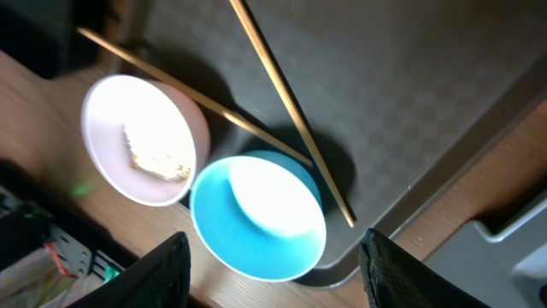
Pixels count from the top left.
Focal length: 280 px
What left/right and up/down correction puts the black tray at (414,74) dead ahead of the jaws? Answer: 10.3 centimeters to the right, 4.0 centimeters up.
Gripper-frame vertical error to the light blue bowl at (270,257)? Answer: 13.0 centimeters down.
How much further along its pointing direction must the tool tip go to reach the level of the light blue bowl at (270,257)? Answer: 12.8 centimeters.
